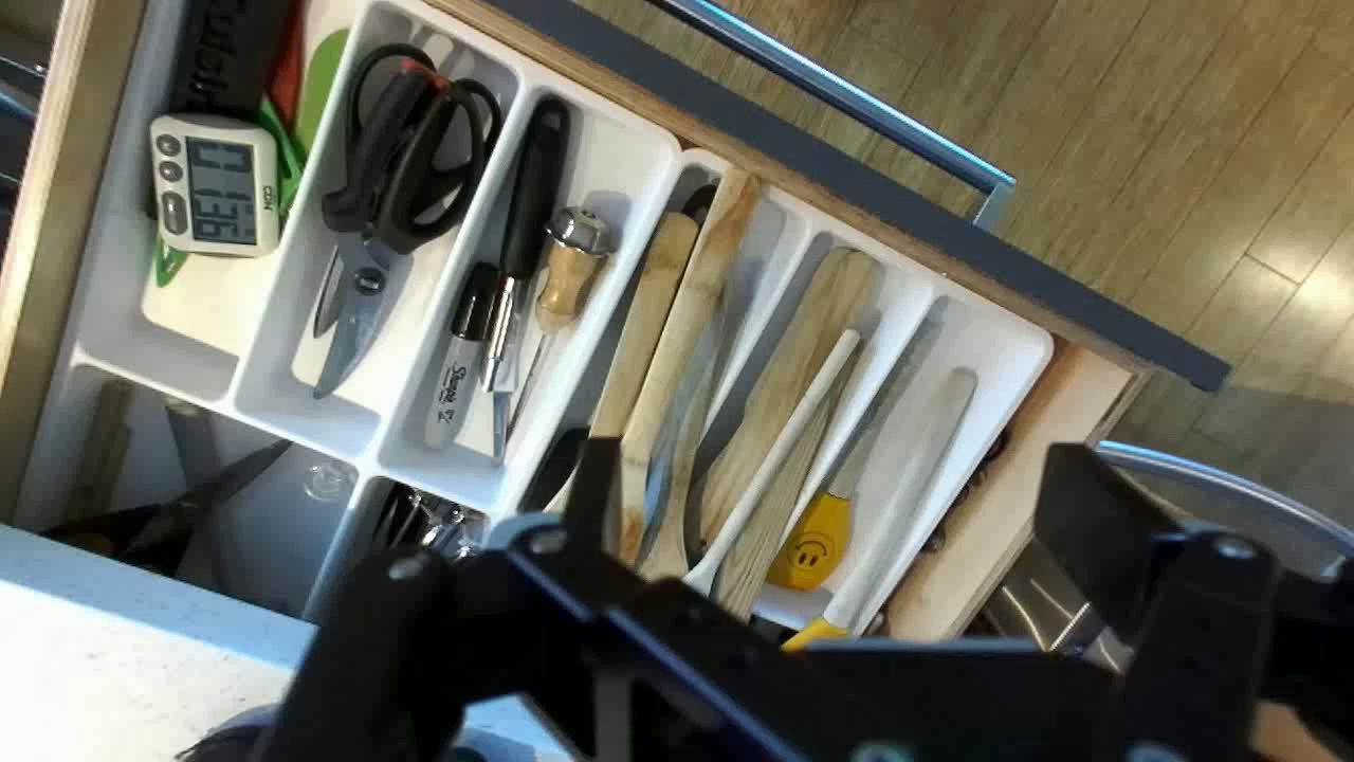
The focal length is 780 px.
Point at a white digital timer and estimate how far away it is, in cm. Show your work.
Location: (214, 151)
Opposite edges: (215, 115), (215, 254)
Size in pixels = 254 - 115 = 139 px
Real size ≈ 8.2 cm
Distance from the camera = focal length · real size / size in pixels = 780 · 8.2 / 139 = 46.0 cm
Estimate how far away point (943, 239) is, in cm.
43.2
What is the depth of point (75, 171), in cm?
41.2
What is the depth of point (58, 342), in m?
0.465
